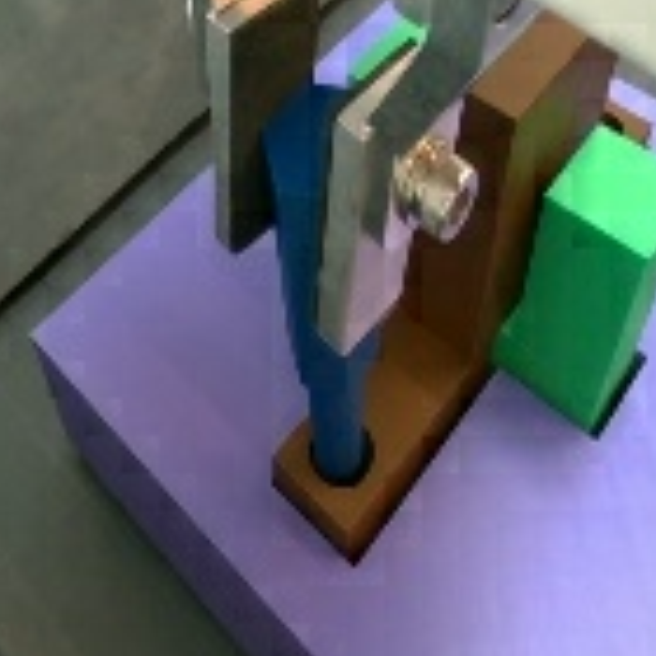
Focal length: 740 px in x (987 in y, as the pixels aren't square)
How far is the spot at pixel (250, 611) from me, looking through this camera, in inches? A rough figure will do.
9 in
Please verify whether the lens is less than 3.3 in from the spot at pixel (306, 616).
No
closest to cam between the spot at pixel (114, 306) and the spot at pixel (597, 522)?
The spot at pixel (597, 522)
